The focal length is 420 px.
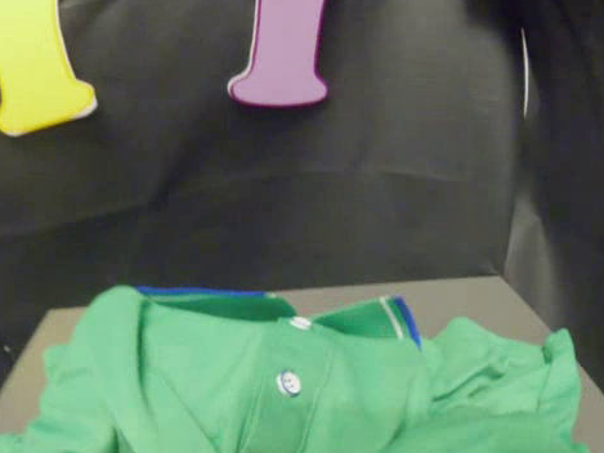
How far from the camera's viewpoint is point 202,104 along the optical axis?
52.7 cm

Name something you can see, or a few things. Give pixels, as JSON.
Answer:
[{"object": "green polo shirt", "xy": [318, 431]}]

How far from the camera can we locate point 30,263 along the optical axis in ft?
1.834

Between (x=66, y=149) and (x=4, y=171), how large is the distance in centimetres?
10.7

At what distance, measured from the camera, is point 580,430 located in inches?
6.59

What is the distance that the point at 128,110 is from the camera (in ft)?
1.657

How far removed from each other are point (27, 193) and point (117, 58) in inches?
10.24

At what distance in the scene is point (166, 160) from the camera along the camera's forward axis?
54.9 cm

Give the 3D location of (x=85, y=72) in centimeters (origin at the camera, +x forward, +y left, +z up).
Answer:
(46.6, 27.1, 25.7)

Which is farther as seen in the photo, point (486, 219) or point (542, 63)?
point (486, 219)

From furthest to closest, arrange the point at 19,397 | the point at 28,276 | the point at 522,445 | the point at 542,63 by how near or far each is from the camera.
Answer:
1. the point at 28,276
2. the point at 542,63
3. the point at 19,397
4. the point at 522,445

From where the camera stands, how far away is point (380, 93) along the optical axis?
55.6cm

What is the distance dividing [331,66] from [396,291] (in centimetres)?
38.4

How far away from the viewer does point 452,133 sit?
58.2 centimetres

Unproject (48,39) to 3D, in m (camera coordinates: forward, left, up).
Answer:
(0.427, 0.317, 0.322)

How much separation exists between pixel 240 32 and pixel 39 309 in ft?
1.948

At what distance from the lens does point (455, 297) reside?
30.7cm
